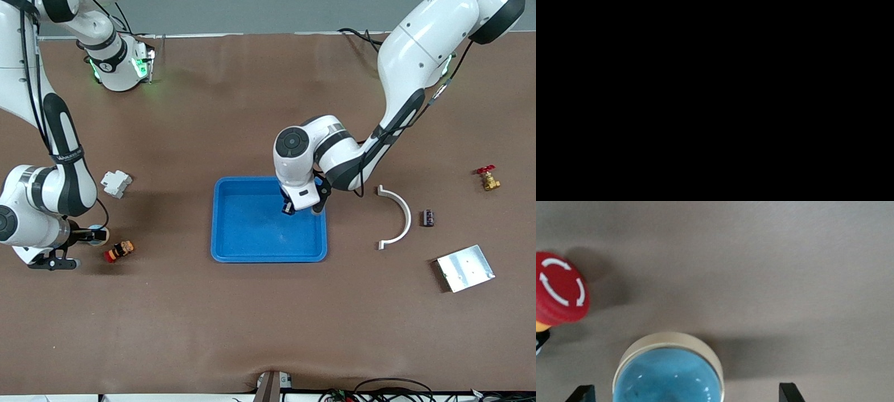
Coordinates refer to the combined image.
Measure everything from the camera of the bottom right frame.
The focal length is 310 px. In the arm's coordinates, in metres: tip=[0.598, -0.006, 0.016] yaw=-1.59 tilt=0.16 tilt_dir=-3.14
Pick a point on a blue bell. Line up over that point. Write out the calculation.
Blue bell: pixel (668, 392)
Where the gripper would land: (687, 389)
Error right in the image ~ -0.008 m
Error up in the image ~ 0.007 m
Image right, in the arm's axes = (cos(yaw), sin(yaw)) = (cos(-1.59), sin(-1.59)) = (-0.019, -1.000)
Image up, in the arm's axes = (-sin(yaw), cos(yaw)) = (1.000, -0.019)
Move = error right * image right + error up * image up = -0.008 * (-0.019, -1.000) + 0.007 * (1.000, -0.019) = (0.007, 0.008) m
Goal = tip + move = (0.598, -0.006) + (0.007, 0.008) = (0.605, 0.002) m
Distance to move = sqrt(0.007**2 + 0.008**2) = 0.011 m
Lined up to begin with (within 0.02 m)? 0.011 < 0.02, so yes
